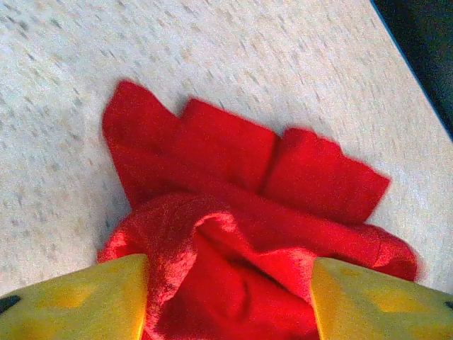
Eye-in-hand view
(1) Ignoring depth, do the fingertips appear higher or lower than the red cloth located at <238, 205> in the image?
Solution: Lower.
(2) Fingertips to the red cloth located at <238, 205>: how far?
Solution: 6.3 cm.
